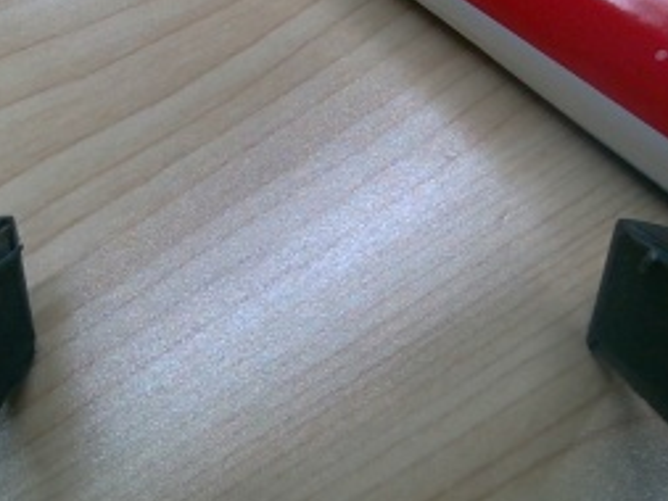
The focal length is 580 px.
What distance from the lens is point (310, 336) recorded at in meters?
0.098

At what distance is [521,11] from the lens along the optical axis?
105 millimetres

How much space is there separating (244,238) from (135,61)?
0.046m

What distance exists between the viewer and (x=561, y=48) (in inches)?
4.08

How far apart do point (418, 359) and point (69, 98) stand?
8.3 centimetres

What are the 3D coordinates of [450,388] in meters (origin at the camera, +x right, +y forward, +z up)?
(0.019, 0.097, -0.023)

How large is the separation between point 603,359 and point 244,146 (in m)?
0.074

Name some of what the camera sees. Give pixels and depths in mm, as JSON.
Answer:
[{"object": "toothpaste tube", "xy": [637, 51], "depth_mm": 97}]

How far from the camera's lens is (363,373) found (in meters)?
0.096

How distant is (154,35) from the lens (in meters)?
0.118

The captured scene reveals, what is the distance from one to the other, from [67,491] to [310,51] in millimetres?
94

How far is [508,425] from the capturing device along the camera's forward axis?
9.6 centimetres

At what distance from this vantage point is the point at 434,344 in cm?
10.0

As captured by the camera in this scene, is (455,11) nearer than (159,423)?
No

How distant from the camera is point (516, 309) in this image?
0.342 feet

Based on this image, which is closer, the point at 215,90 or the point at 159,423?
the point at 159,423

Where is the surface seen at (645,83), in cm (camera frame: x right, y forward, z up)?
(5.0, 9.8, 2.7)
